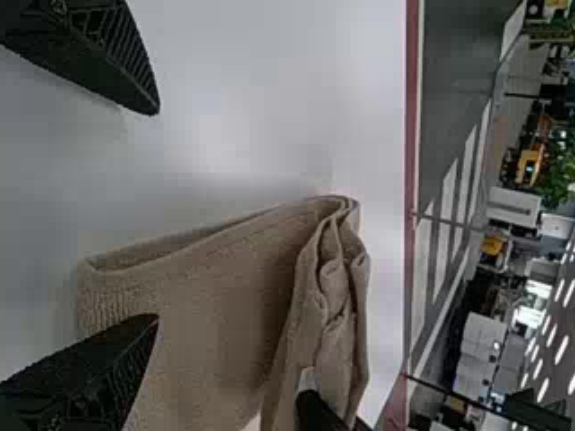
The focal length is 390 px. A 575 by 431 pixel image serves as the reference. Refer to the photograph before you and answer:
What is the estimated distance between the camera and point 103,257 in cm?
19.2

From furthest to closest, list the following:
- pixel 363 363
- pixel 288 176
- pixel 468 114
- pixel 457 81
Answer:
pixel 468 114 → pixel 457 81 → pixel 288 176 → pixel 363 363

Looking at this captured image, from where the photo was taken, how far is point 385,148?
0.456 meters

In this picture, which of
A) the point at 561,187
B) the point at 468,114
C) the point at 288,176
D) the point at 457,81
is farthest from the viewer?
the point at 561,187

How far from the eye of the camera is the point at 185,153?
8.63 inches

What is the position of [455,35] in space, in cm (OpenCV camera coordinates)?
(152.1, -163.9, 339.8)

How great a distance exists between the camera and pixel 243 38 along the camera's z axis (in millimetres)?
233

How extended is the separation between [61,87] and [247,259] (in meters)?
0.139

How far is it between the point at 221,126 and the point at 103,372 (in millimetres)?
148

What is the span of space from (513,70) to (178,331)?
762.6 centimetres

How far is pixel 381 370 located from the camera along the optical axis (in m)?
0.700

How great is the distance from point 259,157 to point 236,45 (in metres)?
0.074

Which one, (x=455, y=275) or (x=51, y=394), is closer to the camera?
(x=51, y=394)

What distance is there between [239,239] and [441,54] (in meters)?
3.508

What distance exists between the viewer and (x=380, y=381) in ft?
2.308

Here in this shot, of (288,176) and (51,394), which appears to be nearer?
(51,394)

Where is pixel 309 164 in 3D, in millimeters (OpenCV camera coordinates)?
(19, -43, 329)

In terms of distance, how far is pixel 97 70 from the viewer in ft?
0.483

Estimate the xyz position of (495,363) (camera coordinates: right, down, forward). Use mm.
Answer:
(4164, 2981, 7499)

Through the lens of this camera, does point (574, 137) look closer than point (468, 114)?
No

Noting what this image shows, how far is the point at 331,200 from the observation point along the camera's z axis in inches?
12.29

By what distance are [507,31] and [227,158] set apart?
6.538 meters

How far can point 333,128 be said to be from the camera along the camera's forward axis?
34.7 cm
